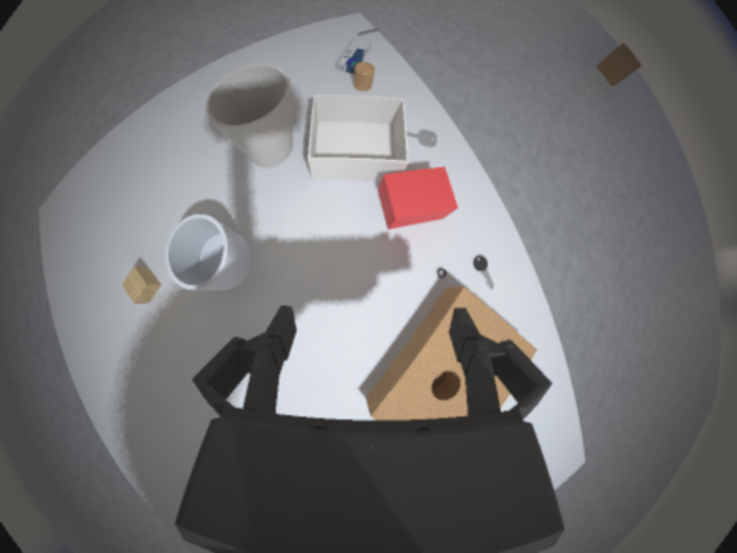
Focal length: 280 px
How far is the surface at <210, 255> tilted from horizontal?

About 0 degrees

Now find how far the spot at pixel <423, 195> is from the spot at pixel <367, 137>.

About 4.2 in

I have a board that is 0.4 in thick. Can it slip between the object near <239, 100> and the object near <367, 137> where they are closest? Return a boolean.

True

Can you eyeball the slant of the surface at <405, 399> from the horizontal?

About 0 degrees

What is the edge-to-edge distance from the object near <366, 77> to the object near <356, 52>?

About 0.4 in

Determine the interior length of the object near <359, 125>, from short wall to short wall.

About 3.6 in

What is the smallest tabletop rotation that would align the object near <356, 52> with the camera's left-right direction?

About 71 degrees

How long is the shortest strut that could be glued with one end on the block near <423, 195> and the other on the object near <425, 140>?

About 1.8 in

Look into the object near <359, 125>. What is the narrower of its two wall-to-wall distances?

About 3.0 in

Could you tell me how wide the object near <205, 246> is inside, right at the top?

About 2.3 in

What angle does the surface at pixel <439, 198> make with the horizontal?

About 0 degrees

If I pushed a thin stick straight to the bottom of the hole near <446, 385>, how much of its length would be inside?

About 1.5 in

